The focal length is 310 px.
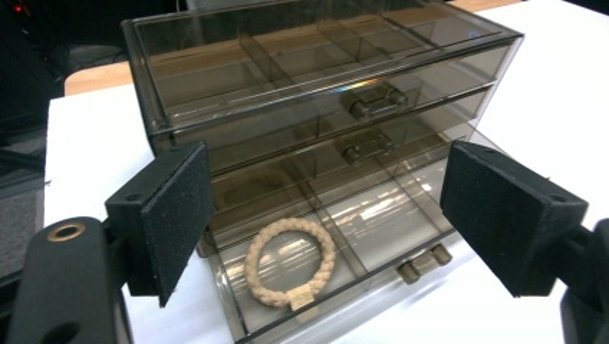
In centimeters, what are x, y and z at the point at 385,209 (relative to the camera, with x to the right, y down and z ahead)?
(6.0, 2.8, 23.3)

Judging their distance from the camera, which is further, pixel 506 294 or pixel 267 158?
pixel 506 294

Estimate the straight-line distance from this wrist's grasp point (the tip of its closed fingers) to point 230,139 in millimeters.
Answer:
63

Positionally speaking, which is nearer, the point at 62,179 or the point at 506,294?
the point at 506,294

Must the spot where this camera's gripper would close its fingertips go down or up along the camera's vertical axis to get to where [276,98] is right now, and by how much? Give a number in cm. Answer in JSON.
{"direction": "up", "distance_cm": 3.8}

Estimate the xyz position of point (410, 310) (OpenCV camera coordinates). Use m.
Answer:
(0.063, 0.082, 0.185)

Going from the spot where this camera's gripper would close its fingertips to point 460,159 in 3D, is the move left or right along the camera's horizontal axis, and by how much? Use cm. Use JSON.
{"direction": "right", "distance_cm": 3.8}

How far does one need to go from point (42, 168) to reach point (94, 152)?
1188 millimetres

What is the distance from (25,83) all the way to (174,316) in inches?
59.74

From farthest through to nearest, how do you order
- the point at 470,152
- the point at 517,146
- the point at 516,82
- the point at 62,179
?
the point at 516,82 → the point at 517,146 → the point at 62,179 → the point at 470,152

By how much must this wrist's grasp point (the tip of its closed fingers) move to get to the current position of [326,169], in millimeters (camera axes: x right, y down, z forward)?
(4, -4, 90)

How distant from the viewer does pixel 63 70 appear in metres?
1.47

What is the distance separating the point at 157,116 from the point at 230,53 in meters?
0.13

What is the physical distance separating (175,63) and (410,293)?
0.748 feet

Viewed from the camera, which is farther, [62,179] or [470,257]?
[62,179]

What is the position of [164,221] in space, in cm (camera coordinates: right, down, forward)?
(-3.3, 1.2, 7.4)

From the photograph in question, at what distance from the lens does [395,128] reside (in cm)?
20.6

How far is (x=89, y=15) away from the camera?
5.067ft

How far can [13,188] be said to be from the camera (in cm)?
119.1

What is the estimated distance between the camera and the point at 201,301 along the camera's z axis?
18.5 cm

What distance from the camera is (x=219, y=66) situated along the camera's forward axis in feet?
0.81

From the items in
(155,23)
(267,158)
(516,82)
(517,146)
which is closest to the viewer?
(267,158)

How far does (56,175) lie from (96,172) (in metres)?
0.03

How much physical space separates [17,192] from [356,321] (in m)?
1.50

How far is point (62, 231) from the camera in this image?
0.217 ft

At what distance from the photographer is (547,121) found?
319 mm

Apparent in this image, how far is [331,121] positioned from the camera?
17.5 centimetres
